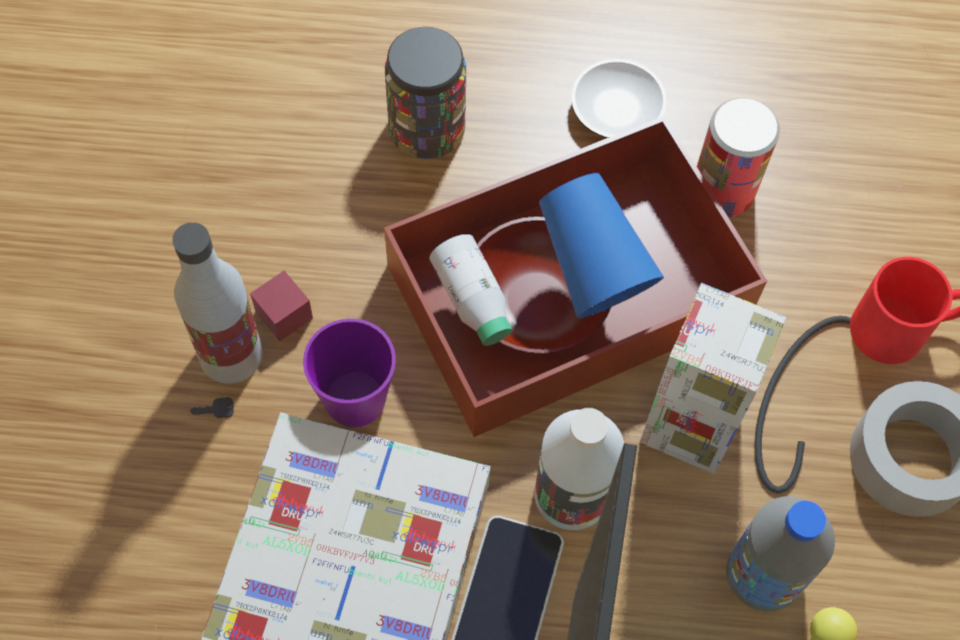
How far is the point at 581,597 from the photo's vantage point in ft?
3.227

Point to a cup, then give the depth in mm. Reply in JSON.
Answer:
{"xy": [350, 370], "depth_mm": 1325}

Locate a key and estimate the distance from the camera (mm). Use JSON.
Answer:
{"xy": [217, 408], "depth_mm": 1311}

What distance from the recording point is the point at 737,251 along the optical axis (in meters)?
1.327

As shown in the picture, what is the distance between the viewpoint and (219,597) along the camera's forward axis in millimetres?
1184

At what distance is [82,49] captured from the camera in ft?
4.870

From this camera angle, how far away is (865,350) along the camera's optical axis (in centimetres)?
134.6

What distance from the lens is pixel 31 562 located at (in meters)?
1.248

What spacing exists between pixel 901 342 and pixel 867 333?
0.034 metres

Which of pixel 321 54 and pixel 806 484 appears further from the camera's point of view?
pixel 321 54

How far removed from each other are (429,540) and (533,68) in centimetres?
54.4

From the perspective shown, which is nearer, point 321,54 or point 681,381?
point 681,381

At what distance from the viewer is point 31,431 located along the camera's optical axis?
4.266ft

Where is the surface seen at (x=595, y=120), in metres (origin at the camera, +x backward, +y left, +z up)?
(-1.454, -0.120, 0.207)

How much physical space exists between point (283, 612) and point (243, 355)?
0.244 m

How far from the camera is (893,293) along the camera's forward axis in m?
1.364

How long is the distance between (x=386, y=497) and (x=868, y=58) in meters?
0.717

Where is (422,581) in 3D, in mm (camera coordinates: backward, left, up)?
(-1193, 49, -223)

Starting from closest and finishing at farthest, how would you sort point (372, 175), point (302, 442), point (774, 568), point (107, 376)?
point (774, 568)
point (302, 442)
point (107, 376)
point (372, 175)
